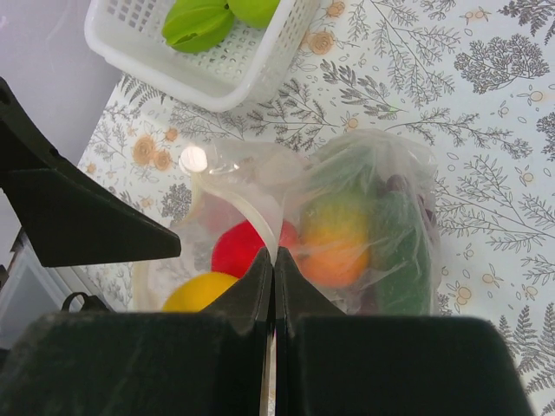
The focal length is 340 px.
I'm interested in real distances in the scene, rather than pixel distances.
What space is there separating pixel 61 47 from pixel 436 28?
497 mm

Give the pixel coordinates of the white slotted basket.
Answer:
(243, 69)

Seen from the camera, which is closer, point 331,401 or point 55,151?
point 331,401

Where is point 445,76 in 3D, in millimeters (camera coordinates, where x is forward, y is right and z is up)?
(332, 164, 133)

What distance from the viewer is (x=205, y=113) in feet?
1.492

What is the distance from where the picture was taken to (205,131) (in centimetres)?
45.3

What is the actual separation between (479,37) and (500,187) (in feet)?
0.475

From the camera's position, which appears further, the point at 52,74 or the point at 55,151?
the point at 52,74

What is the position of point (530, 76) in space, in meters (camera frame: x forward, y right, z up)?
(0.302, 0.226, 0.121)

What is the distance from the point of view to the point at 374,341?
33 millimetres

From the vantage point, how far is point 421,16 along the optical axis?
34.3 centimetres

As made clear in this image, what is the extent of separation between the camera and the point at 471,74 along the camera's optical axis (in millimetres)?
322

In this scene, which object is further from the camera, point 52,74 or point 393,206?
point 52,74

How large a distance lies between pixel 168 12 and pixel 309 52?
0.189 metres

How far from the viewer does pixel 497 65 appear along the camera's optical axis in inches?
12.32

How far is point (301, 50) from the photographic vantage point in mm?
398

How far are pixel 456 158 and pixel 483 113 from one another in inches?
1.85

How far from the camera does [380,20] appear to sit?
36.1 cm
